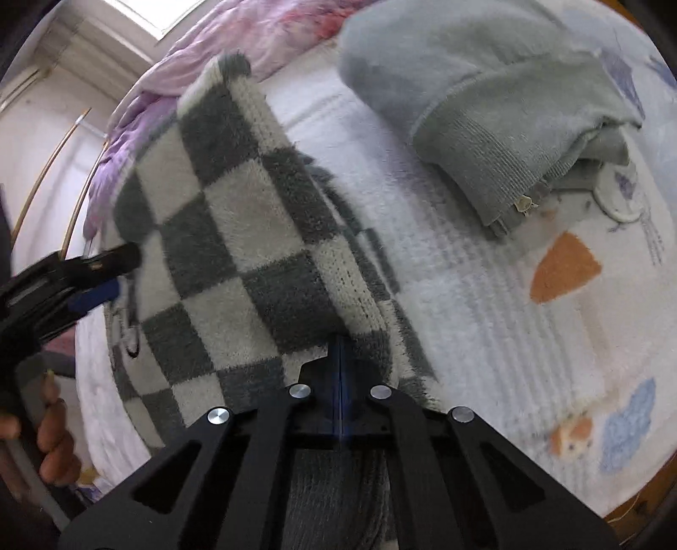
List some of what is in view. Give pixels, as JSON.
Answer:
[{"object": "grey-green garment", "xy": [486, 110]}]

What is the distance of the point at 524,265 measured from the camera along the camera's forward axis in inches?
6.21

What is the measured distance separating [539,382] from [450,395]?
0.072 meters

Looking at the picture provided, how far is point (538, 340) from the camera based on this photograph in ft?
0.476

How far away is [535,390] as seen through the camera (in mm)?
138

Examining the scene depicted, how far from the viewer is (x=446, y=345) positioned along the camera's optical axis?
17.4 centimetres

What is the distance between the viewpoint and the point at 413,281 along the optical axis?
19.3cm

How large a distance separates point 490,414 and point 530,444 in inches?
1.84

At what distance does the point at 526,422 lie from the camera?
0.134 metres

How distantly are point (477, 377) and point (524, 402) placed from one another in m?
0.047

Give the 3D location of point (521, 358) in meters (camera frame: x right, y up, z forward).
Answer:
(0.132, -0.060, 0.149)

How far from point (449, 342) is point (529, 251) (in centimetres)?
9.2

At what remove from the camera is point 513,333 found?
0.508ft

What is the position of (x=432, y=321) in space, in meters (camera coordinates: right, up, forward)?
(0.068, -0.033, 0.182)

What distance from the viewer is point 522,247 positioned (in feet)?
0.519
